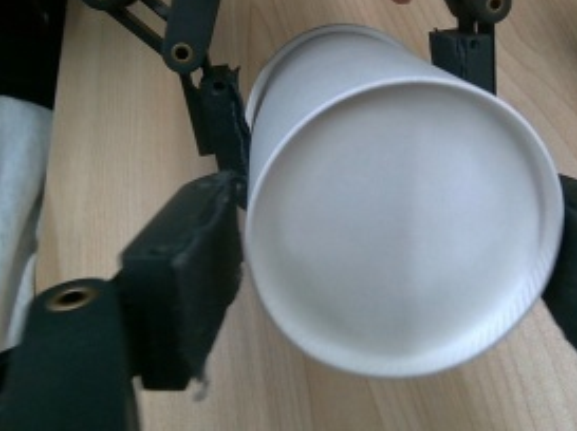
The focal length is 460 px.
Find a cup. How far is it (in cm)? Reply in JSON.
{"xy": [404, 218], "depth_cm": 7.8}
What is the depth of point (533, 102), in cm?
20.6
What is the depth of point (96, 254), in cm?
21.0
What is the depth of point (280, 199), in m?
0.076
